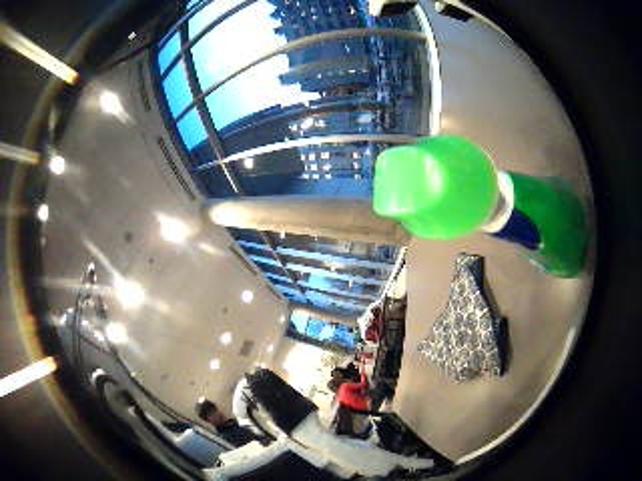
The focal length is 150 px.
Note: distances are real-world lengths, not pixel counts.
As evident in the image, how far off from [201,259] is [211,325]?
1684 mm

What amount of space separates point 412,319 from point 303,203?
173.2cm

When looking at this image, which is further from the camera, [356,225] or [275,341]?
[275,341]

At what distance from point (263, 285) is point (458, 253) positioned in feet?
17.609

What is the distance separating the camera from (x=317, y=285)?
4927mm

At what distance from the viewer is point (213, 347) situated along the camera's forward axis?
2.827 meters

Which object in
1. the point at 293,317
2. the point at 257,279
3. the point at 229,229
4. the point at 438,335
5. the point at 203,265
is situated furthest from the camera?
the point at 293,317

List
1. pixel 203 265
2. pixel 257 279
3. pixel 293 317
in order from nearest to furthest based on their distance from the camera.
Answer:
pixel 203 265
pixel 257 279
pixel 293 317

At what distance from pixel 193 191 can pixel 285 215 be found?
2.349 m

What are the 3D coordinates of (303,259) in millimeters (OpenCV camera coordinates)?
(-418, 596, 4115)

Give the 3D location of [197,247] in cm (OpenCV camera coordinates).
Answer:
(-267.1, 21.6, 278.9)

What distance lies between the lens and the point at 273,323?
529.2cm

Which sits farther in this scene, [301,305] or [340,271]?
[301,305]

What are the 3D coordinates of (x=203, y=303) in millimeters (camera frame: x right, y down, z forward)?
(-2681, 1533, 2819)

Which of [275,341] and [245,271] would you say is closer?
[245,271]

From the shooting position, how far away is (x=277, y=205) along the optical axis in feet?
6.827

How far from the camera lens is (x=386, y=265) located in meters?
3.314

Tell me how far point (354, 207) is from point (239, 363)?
5.437 metres

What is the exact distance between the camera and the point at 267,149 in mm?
2009

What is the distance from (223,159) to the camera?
2.202m

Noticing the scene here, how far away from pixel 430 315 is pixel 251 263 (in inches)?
184.77

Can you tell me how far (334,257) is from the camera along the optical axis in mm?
3665

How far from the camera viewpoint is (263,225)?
7.358 ft
